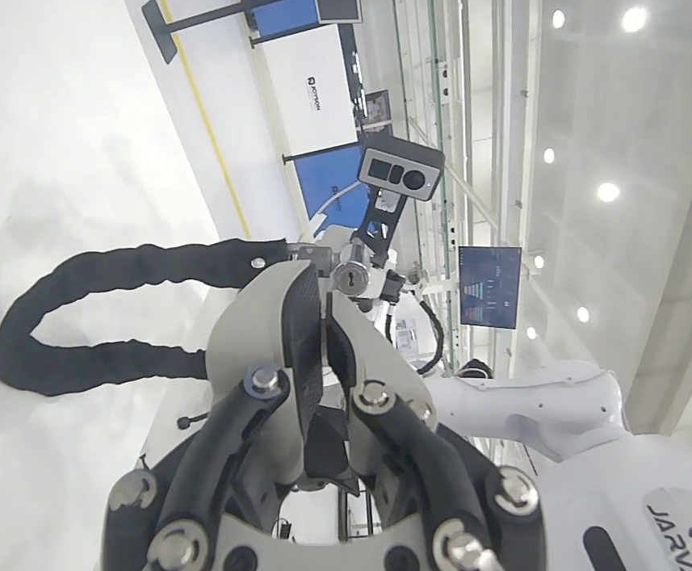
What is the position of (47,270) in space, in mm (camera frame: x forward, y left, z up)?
(282, 234, 12)

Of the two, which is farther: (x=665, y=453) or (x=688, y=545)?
(x=665, y=453)

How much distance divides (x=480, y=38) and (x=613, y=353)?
3.90 meters

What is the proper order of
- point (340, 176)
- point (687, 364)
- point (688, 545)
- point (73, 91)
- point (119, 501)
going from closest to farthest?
point (119, 501) → point (688, 545) → point (73, 91) → point (687, 364) → point (340, 176)

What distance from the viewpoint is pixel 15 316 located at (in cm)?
22.6

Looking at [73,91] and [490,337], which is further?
[490,337]

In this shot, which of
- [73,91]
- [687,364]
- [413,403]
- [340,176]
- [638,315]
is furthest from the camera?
[340,176]

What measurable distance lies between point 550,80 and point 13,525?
5.24 meters

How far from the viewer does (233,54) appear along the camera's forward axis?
11.422 ft

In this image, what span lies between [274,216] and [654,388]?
4114mm

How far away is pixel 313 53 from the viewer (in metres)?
3.99

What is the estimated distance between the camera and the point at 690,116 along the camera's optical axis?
2.92 meters

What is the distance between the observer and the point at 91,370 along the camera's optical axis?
0.826 ft

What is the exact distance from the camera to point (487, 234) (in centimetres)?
542.4

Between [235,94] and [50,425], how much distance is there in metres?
3.73

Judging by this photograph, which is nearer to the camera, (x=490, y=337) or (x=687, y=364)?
(x=687, y=364)

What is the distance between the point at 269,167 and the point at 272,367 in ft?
14.26

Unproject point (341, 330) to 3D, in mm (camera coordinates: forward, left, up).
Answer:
(116, 1, -14)

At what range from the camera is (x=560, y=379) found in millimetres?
515

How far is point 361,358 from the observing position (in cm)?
10.4

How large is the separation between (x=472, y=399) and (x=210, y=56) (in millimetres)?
3351

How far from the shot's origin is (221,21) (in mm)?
3265

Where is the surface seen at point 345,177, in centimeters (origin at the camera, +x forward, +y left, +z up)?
(458.1, 0.9, 127.6)
